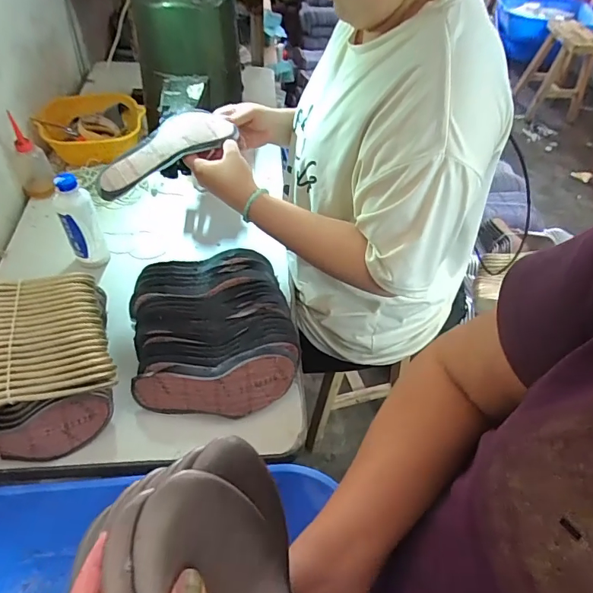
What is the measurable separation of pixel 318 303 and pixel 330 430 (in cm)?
75.4

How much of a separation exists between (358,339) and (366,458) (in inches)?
16.77

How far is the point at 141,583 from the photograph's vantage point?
0.232 metres

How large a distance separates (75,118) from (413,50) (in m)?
0.813

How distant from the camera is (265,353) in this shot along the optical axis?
24.99 inches

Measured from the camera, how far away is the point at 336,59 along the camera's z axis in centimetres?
68.7

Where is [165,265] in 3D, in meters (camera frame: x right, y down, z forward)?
(-0.225, -0.053, 0.774)

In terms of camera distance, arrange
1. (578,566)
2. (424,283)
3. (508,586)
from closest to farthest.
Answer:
(578,566) → (508,586) → (424,283)

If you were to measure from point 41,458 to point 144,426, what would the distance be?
131mm

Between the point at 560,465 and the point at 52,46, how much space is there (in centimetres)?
131.1

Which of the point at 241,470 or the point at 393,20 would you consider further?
the point at 393,20

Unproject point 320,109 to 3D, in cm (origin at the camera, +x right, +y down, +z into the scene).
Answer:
(3.6, -28.2, 67.6)

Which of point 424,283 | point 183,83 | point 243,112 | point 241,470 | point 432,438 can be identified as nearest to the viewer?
point 241,470

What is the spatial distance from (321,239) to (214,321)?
0.201m

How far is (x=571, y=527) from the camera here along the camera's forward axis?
18.7cm

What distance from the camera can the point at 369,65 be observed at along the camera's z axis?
0.595 metres

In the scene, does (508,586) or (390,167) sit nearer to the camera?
(508,586)

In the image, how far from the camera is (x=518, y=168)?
5.692 feet

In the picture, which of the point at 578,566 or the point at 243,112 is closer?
the point at 578,566

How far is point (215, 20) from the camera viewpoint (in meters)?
0.875

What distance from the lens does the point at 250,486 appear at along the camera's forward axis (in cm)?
29.4

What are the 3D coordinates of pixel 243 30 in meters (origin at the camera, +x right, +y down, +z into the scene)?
(-0.206, -1.037, 1.747)

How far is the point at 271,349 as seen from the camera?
641 millimetres
